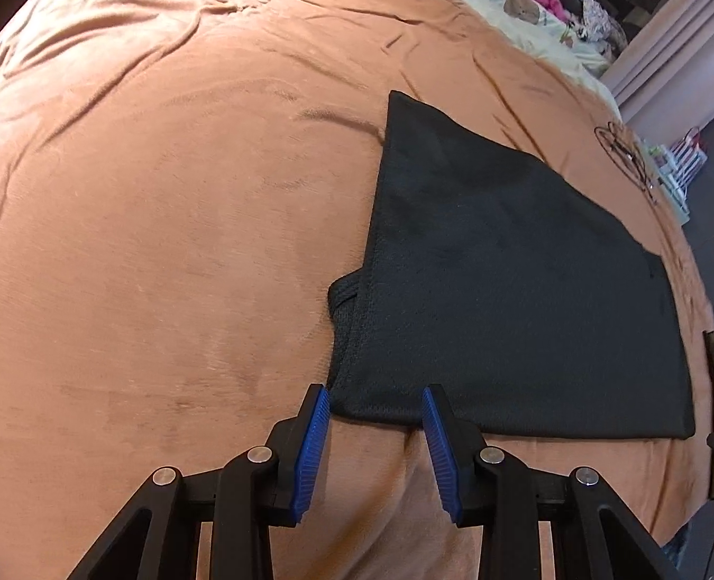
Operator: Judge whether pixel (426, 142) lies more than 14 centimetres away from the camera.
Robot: Yes.
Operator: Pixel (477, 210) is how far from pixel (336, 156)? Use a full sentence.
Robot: The Euclidean distance from pixel (336, 156) to pixel (477, 210) measures 11.2 centimetres.
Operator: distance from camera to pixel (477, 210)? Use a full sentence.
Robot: Along the camera's viewing axis, pixel (477, 210) is 22.9 centimetres out.
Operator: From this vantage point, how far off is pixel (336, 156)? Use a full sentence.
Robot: The camera is separated from pixel (336, 156) by 21.6 centimetres.
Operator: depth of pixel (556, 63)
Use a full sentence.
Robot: The estimated depth of pixel (556, 63) from the camera is 62.5 centimetres.
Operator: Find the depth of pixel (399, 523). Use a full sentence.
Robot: The range from the camera to pixel (399, 523) is 12.3 centimetres.
